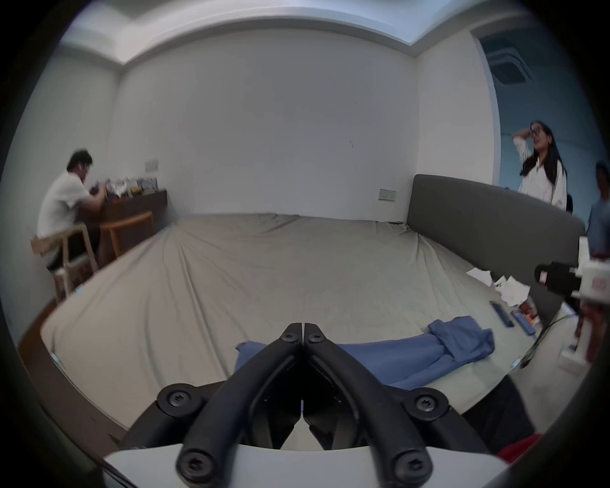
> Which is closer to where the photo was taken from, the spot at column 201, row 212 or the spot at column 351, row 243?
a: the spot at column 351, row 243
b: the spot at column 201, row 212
a
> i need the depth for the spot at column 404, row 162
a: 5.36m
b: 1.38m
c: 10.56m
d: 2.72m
b
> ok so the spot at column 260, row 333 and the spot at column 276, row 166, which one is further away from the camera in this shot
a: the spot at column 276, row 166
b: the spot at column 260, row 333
a
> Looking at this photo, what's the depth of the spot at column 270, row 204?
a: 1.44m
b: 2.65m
a
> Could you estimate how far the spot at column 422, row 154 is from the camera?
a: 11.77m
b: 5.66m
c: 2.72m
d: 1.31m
d
